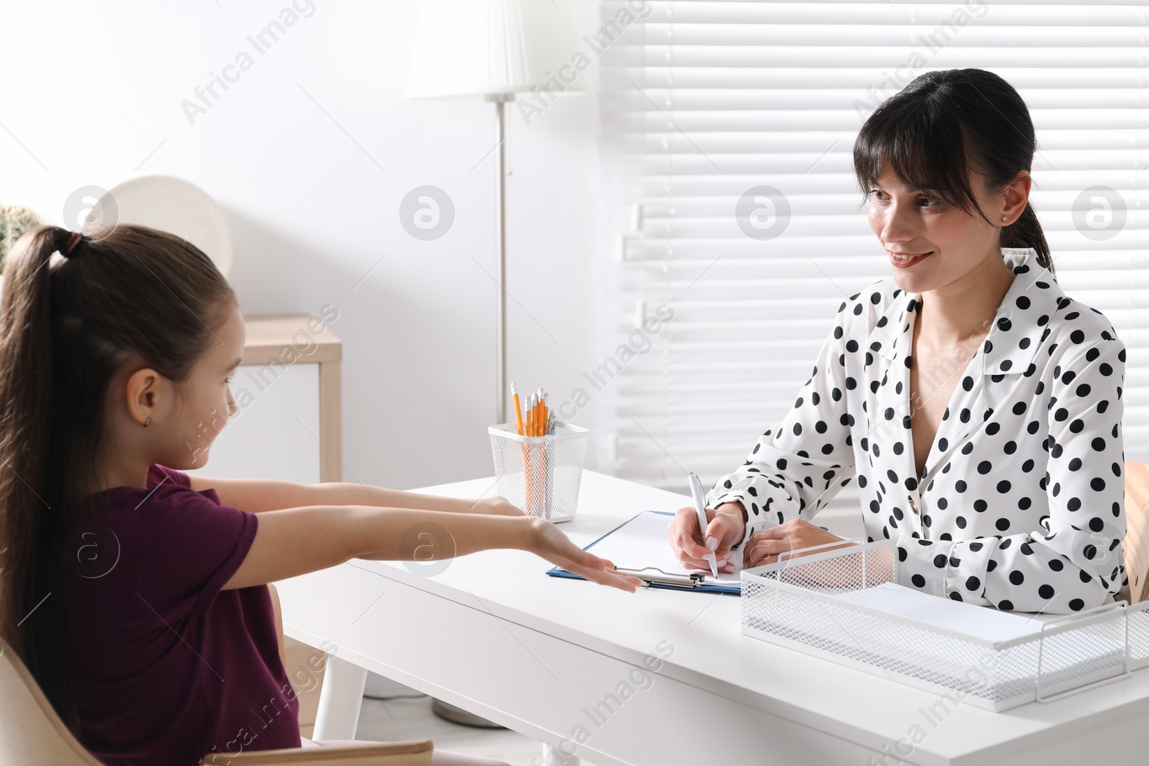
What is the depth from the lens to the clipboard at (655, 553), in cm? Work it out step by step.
Edges: (609, 531), (739, 594)
True size across the view ≈ 17.8 cm
Size in the image = √((739 − 609)² + (594 − 531)²) = 144 px
Focal length ≈ 1230 px
Distance from the camera = focal length × true size ÷ size in the image = 1230 × 17.8 ÷ 144 = 152.0 cm
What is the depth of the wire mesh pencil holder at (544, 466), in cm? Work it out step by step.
Edges: (556, 422), (555, 522)
True size across the view ≈ 13.7 cm
Size in the image = √((556 − 555)² + (522 − 422)²) = 100 px
Distance from the camera = focal length × true size ÷ size in the image = 1230 × 13.7 ÷ 100 = 168.5 cm
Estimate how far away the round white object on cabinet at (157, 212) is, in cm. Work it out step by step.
Edges: (88, 214), (231, 267)
True size across the view ≈ 32.3 cm
Size in the image = √((231 − 88)² + (267 − 214)²) = 153 px
Distance from the camera = focal length × true size ÷ size in the image = 1230 × 32.3 ÷ 153 = 259.7 cm
